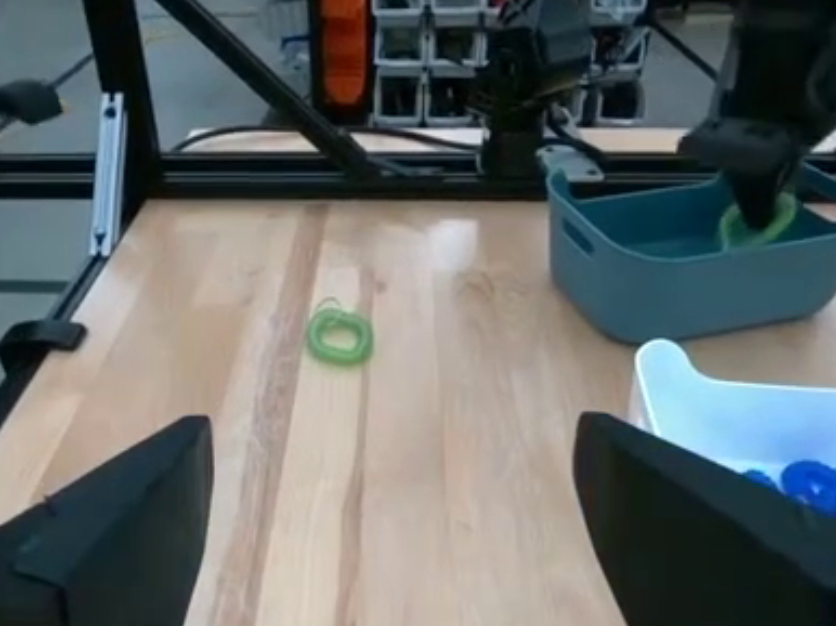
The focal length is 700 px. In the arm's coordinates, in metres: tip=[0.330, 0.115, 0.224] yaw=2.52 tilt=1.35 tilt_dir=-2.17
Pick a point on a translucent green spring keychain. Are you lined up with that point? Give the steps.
Translucent green spring keychain: at (330, 319)
Spot straight below the gripper: below the image
Gap right in the image ~ -0.022 m
Gap up in the image ~ 0.360 m
Image right, in the arm's axes = (cos(yaw), sin(yaw)) = (cos(2.52), sin(2.52)) = (-0.813, 0.582)
Image up, in the arm's axes = (-sin(yaw), cos(yaw)) = (-0.582, -0.813)
Move = gap right * image right + gap up * image up = -0.022 * (-0.813, 0.582) + 0.360 * (-0.582, -0.813) = (-0.192, -0.305) m
Goal = tip + move = (0.330, 0.115) + (-0.192, -0.305) = (0.138, -0.190) m
Length of the move = sqrt((-0.192)**2 + (-0.305)**2) = 0.360 m
Lined up (within 0.02 m)? 0.360 >= 0.02, so no
